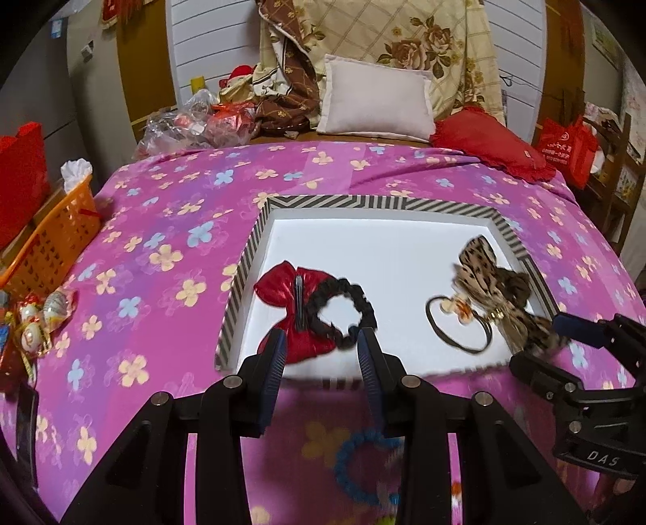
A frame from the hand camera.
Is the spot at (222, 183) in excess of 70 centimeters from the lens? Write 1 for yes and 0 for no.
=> 0
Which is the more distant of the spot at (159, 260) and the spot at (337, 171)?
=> It would be the spot at (337, 171).
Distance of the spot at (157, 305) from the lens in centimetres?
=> Approximately 23.6 centimeters.
